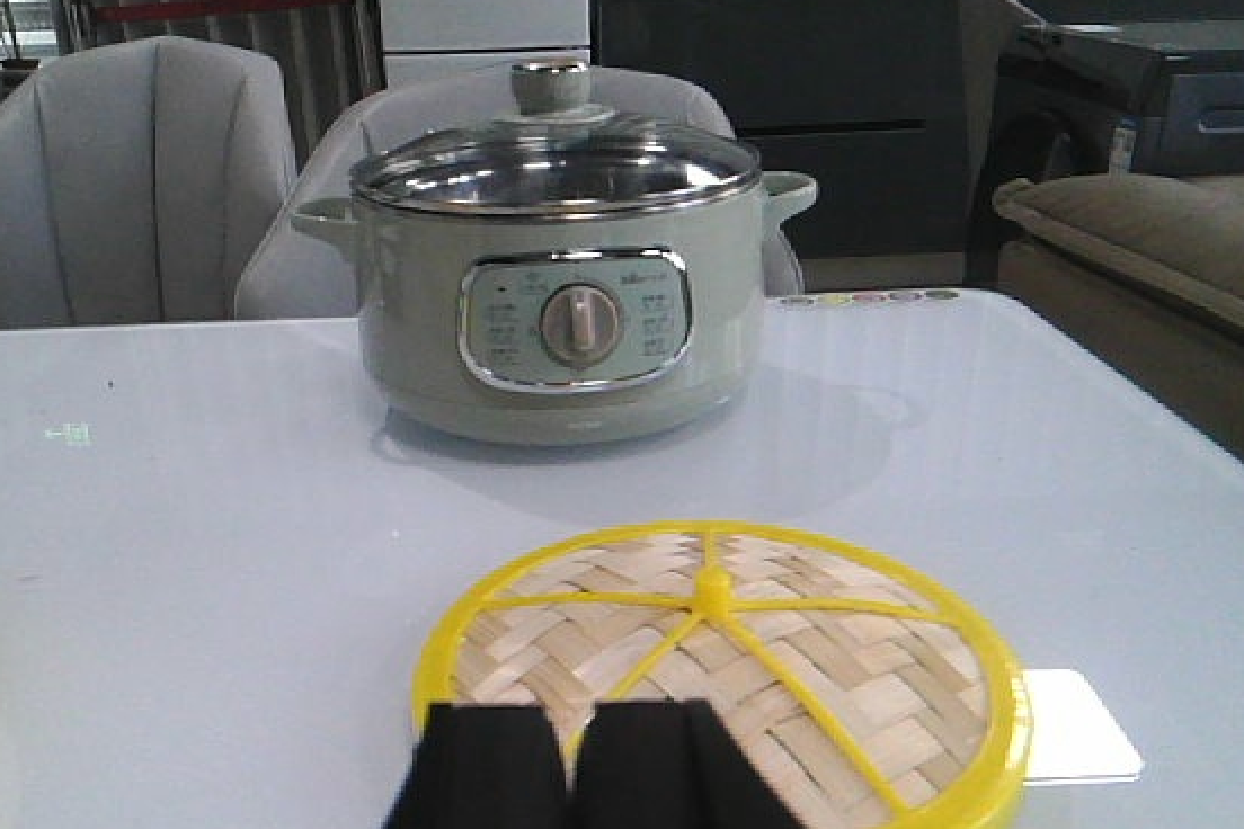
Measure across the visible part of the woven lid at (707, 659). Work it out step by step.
Physical size ≈ 21.5 cm
Opposite edges: (490, 576), (1022, 780)
Apparent size = √((1022 − 490)² + (780 − 576)²) = 570 px
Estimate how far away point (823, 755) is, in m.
0.346
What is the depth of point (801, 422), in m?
0.658
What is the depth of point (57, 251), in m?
1.503
